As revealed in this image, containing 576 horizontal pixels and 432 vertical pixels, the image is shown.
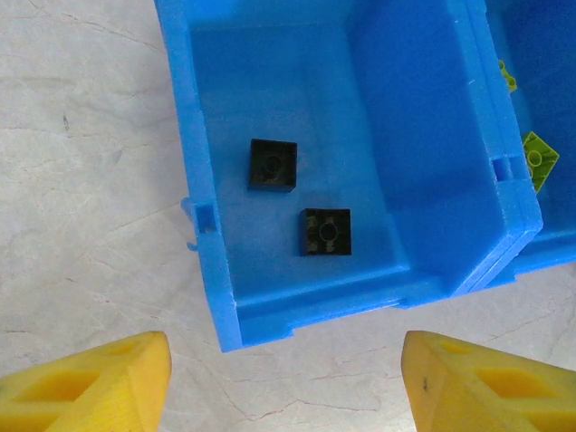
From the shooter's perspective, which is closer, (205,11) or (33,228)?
(33,228)

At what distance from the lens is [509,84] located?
29.4 centimetres

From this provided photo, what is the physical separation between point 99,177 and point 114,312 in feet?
0.303

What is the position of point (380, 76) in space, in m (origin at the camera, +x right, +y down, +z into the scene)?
(0.067, -0.100, 0.256)

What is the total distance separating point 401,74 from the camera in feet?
0.757

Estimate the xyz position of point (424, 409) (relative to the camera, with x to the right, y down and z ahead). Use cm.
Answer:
(3.1, 4.5, 8.1)

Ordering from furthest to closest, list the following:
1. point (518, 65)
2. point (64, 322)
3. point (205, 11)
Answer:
1. point (518, 65)
2. point (205, 11)
3. point (64, 322)

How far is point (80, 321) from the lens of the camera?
0.228 metres

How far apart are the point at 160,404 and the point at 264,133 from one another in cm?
20.9

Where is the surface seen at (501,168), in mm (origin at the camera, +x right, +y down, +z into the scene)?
(104, -23, 174)

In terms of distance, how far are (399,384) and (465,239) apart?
132 mm

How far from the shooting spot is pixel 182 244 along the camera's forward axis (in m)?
0.247

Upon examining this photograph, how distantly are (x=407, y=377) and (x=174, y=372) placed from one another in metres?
0.190

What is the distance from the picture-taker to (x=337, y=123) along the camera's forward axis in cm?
27.8

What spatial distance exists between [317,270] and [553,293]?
210 mm

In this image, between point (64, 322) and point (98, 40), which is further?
point (98, 40)

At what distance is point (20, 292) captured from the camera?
0.223 meters

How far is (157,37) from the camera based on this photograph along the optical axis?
0.864ft

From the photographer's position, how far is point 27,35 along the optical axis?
245 millimetres

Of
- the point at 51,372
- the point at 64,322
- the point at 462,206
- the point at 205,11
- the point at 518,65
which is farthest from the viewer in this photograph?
the point at 518,65

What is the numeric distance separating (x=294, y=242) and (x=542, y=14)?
0.903 ft

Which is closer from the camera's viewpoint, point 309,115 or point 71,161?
point 71,161

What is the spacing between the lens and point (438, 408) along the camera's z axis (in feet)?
0.243
